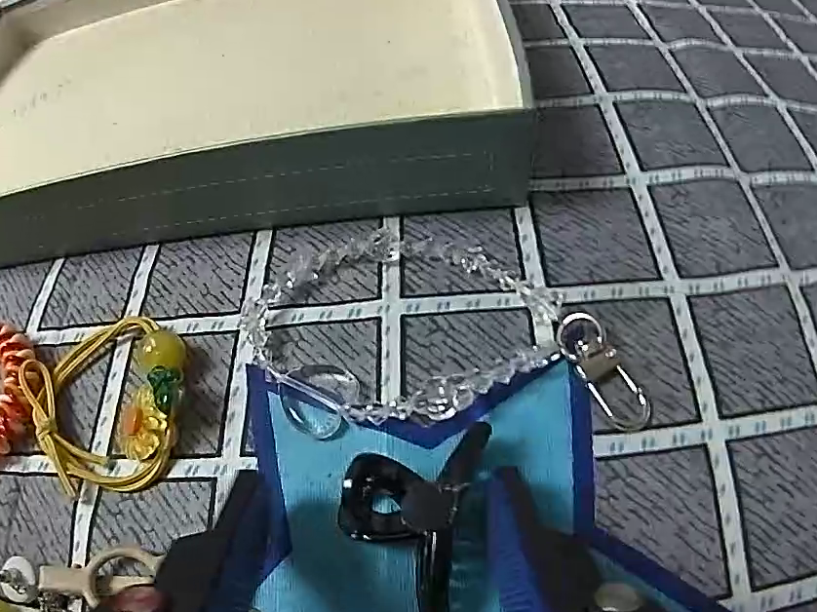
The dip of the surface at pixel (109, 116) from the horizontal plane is 1°.
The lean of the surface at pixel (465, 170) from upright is 0°.
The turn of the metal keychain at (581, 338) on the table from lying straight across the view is 68°.
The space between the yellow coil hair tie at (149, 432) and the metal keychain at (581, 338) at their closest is 9.5 cm.
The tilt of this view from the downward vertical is 36°.
